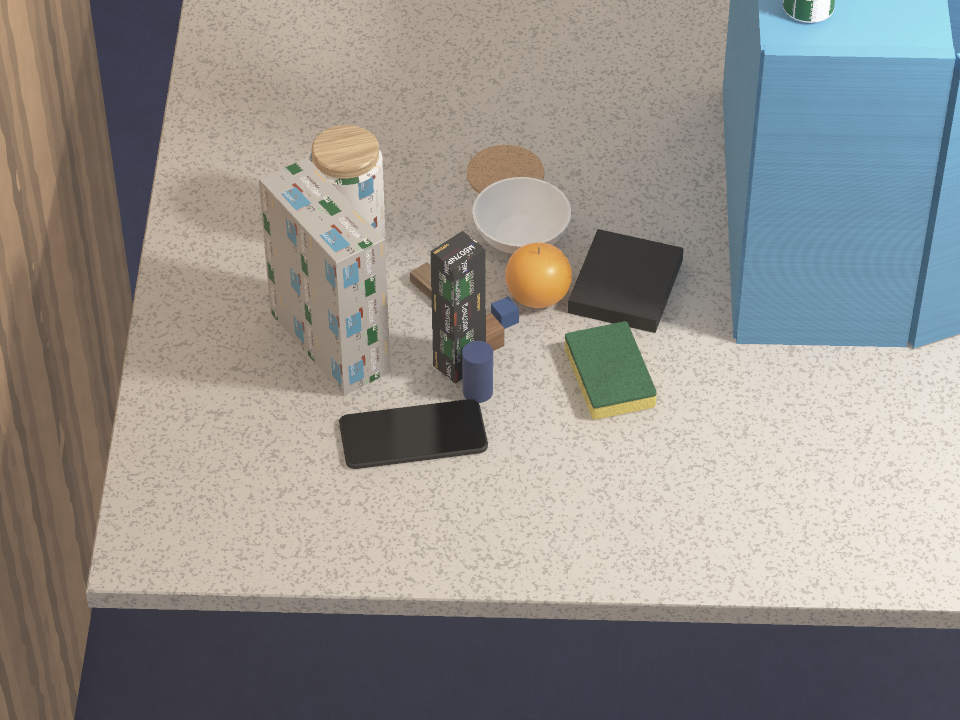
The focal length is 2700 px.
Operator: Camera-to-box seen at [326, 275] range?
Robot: Around 2.89 meters.
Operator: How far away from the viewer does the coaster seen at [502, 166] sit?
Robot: Around 3.25 meters.
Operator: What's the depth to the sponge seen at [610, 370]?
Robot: Around 3.00 meters.
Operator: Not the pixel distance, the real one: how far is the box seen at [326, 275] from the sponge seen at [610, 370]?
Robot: Around 0.34 meters.
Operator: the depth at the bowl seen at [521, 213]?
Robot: Around 3.19 meters.
